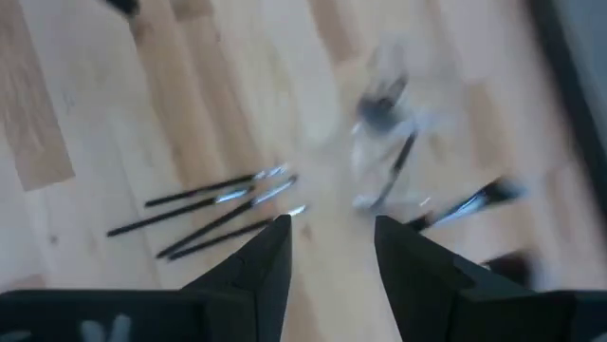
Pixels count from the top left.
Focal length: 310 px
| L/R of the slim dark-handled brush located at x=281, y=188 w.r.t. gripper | left |
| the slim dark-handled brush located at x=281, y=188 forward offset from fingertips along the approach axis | 7.1 inches |
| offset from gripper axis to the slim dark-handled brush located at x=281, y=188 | 1.3 inches left, 2.5 inches down |
